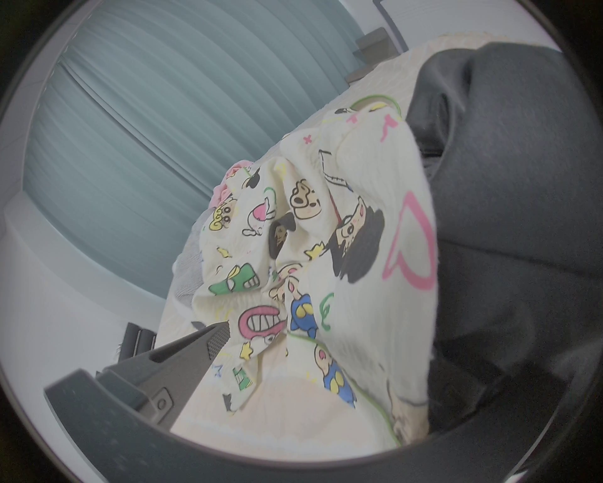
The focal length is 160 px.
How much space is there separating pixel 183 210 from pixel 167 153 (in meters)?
0.49

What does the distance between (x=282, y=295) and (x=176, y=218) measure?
1512mm

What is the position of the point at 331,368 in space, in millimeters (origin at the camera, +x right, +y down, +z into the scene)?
(24, 100, 107)

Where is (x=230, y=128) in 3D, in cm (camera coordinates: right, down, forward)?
(-48.0, -77.2, 92.2)

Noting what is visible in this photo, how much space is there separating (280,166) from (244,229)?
7.3 centimetres

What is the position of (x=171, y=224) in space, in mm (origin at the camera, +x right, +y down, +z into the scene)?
(-1166, -159, 1212)

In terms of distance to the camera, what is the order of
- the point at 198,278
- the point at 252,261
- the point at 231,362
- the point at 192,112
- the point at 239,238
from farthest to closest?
1. the point at 192,112
2. the point at 198,278
3. the point at 231,362
4. the point at 239,238
5. the point at 252,261

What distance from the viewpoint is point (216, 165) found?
104.6 centimetres

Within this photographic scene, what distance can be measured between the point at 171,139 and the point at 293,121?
87.4cm

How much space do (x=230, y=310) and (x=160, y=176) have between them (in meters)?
1.40

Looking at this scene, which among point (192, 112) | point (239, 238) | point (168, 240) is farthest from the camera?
point (168, 240)

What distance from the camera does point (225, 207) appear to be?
0.19 metres

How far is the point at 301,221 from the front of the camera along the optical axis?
0.429 feet

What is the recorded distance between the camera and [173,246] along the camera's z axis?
4.461ft

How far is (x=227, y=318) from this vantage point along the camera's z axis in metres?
0.13

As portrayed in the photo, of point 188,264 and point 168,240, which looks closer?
point 188,264

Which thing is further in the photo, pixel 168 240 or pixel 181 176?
pixel 168 240

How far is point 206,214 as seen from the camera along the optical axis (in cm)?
26.8

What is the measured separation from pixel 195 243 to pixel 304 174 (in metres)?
0.22

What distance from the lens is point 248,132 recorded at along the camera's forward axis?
0.97 m

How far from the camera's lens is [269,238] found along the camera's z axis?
0.455 ft

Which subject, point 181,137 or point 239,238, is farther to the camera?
point 181,137

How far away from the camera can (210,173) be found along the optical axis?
1.06 metres
